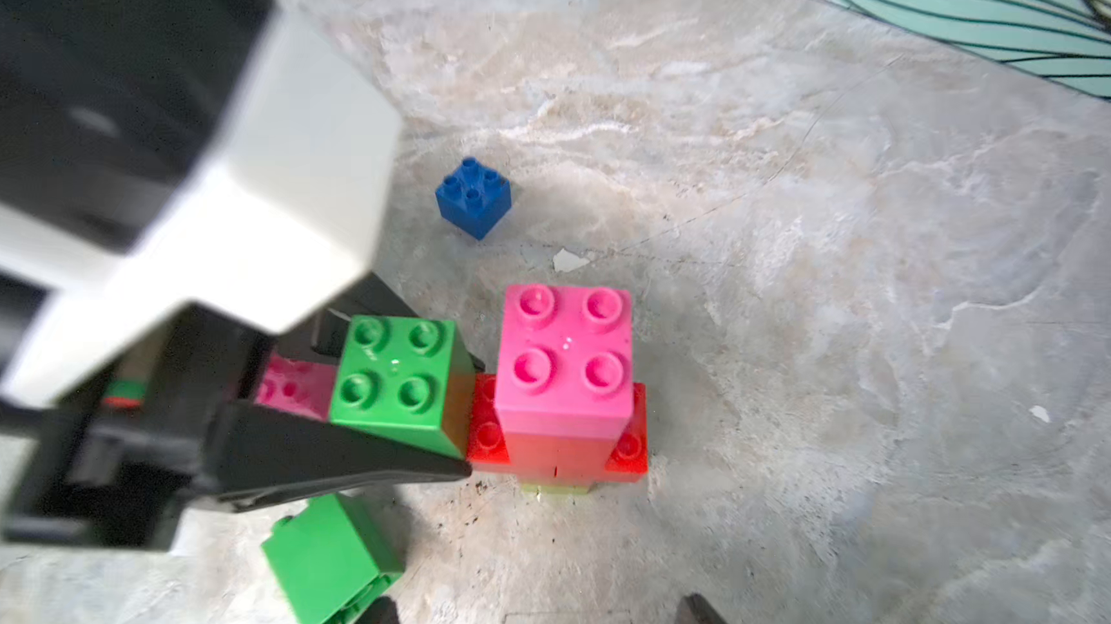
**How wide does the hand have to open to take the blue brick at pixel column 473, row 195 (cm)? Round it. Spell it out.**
Four centimetres.

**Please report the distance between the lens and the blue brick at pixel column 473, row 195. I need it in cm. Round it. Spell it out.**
Twenty-five centimetres.

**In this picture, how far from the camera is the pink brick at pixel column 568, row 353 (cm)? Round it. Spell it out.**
Eleven centimetres.

